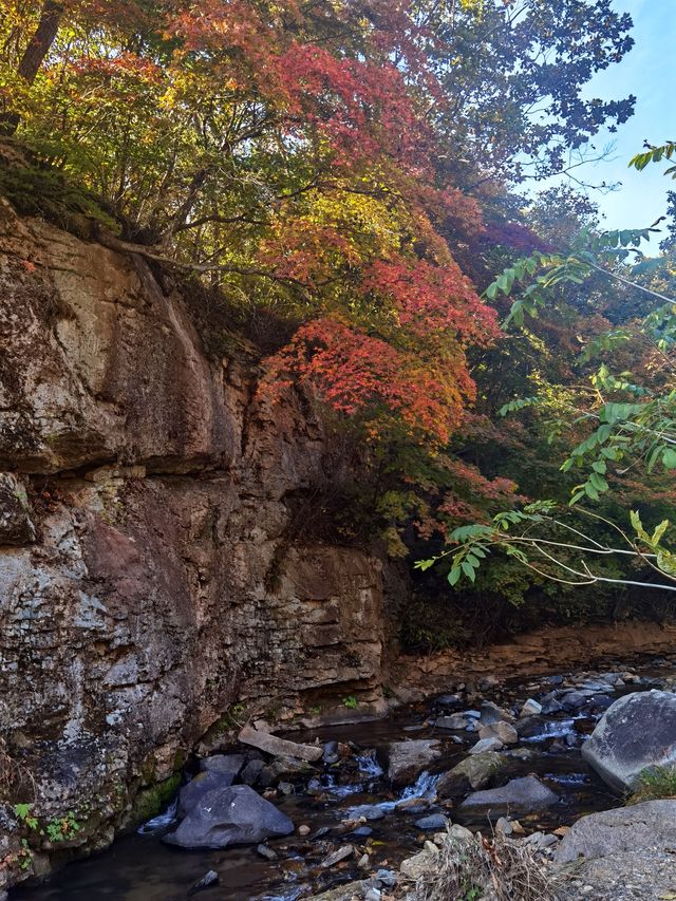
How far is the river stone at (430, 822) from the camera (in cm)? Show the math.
Opposite edges: (414, 822), (447, 822)
Actual size: about 32.1 cm
Size in pixels = 447 - 414 = 33 px
Focal length: about 650 px
Distance from the camera = focal length * actual size / size in pixels = 650 * 32.1 / 33 = 632.3 cm
